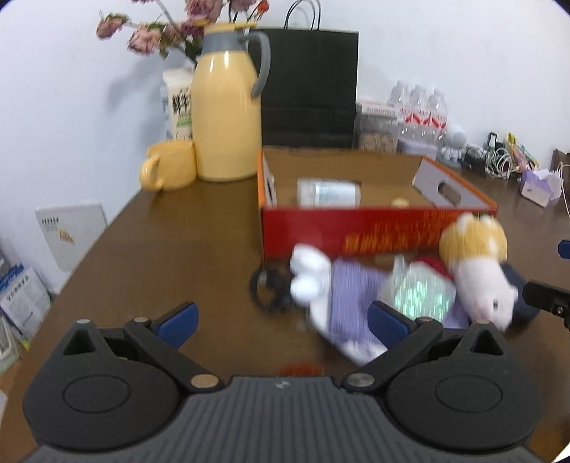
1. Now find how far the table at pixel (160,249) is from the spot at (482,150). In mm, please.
approx. 917 millimeters
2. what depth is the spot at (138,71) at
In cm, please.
approx. 56.8 centimeters
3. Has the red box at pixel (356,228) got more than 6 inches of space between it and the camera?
yes
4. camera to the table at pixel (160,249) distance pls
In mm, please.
approx. 319 millimeters
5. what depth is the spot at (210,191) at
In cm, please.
approx. 46.4 centimeters
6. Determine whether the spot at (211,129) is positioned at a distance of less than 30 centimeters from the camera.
no
